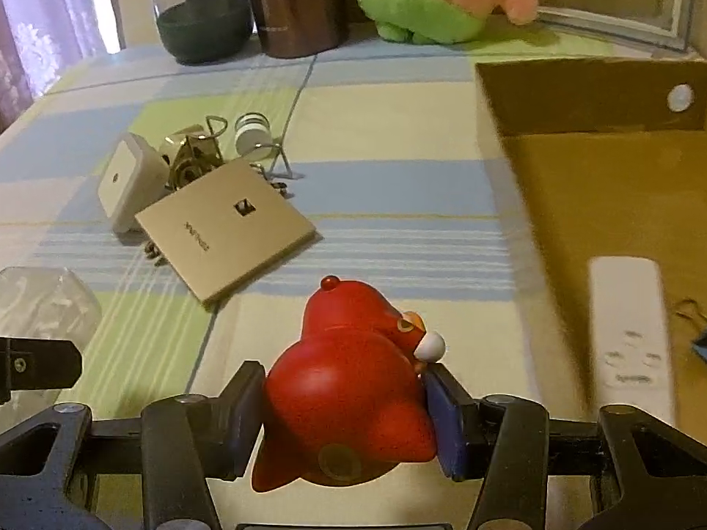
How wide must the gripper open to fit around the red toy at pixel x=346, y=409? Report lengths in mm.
36 mm.
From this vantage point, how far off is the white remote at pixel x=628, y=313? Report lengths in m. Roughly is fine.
0.24 m.
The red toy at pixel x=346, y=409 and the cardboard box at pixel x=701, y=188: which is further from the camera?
The cardboard box.
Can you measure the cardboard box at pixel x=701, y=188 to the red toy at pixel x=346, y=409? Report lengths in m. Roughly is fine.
0.35 m.
